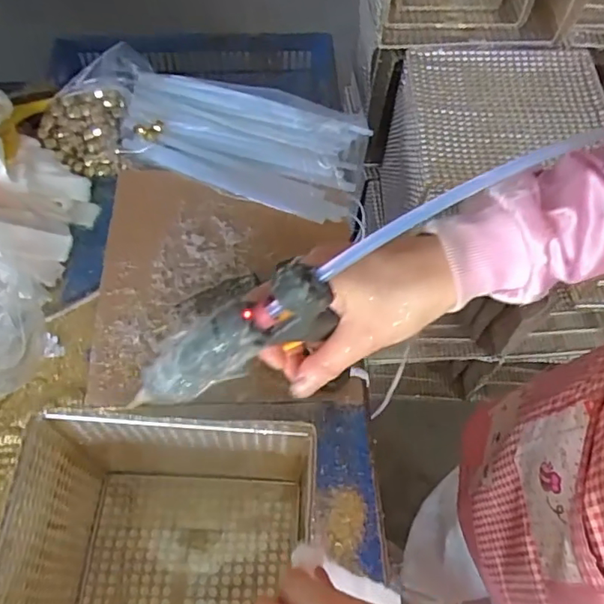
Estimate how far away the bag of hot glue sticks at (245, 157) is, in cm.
78.8
